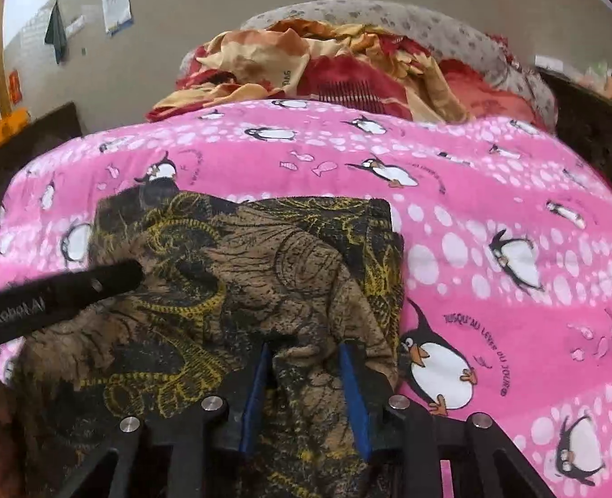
**Tell me the distance from the viewpoint to the point at (x=125, y=321). Report lengths in centimetres. Reply in plain English.**
Depth: 11.3 centimeters.

**Please report the distance between the lens and the point at (x=474, y=238). Report lengths in centimetres. Reply in plain English.**
The depth is 16.4 centimeters.

**The point at (x=391, y=154) and the point at (x=125, y=321): distance, in centimetres? Reply in plain English.**
It comes to 23.6 centimeters.

**How far off is the point at (x=395, y=57) from whoever took this picture, in centimetres? Reply in plain English.**
It's about 55.4 centimeters away.

**Say whether the point at (x=433, y=371) is located less than 27 centimeters from the camera that shot this. Yes or no?**
yes

**Give the depth of the point at (x=391, y=154) relative to the camera. Report lengths in centimetres. Reply in plain English.**
Roughly 23.0 centimeters from the viewpoint.

**Can you tell if the point at (x=256, y=402) is closer to the camera than the point at (x=290, y=187)? Yes or no?**
yes

